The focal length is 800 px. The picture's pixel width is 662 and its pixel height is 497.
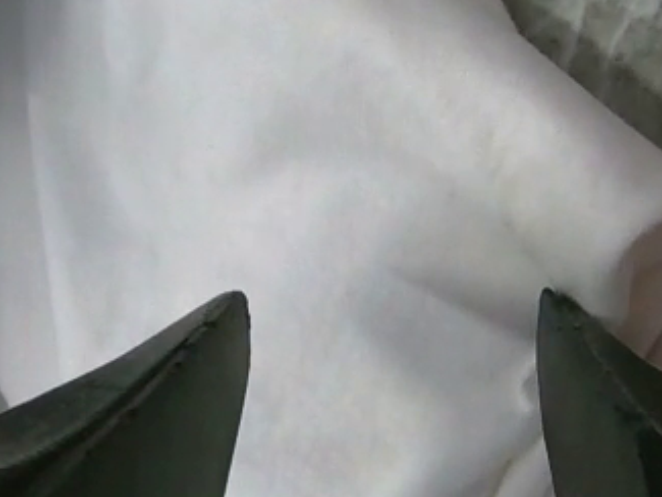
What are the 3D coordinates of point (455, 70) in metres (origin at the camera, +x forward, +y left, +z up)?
(0.135, -0.021, 0.031)

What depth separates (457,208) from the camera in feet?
0.477

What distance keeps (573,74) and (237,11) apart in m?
0.071

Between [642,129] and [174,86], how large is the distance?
11.0 centimetres

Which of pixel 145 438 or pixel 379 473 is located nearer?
pixel 145 438

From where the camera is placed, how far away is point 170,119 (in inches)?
7.85

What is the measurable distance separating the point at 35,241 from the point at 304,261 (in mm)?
129

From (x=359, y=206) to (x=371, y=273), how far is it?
0.014 m

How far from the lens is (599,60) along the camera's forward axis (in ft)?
0.445

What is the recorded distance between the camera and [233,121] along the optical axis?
0.182 meters

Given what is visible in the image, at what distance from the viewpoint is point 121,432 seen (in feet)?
0.296

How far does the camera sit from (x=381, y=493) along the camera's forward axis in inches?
6.82

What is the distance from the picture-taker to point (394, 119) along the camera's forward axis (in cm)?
14.7

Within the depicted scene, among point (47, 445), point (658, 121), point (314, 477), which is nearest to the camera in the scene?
point (47, 445)

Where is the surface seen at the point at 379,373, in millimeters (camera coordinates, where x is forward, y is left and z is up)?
(172, -11, -27)

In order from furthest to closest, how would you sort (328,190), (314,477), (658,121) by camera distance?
(314,477) → (328,190) → (658,121)

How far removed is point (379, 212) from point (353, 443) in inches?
2.12

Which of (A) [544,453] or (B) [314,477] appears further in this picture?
(B) [314,477]

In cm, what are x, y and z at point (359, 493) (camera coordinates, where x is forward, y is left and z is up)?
(17.8, -0.7, -5.4)

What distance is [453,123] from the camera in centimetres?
13.7

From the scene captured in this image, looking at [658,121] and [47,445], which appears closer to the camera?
[47,445]

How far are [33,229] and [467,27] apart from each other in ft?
0.599

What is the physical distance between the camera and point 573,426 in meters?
0.110
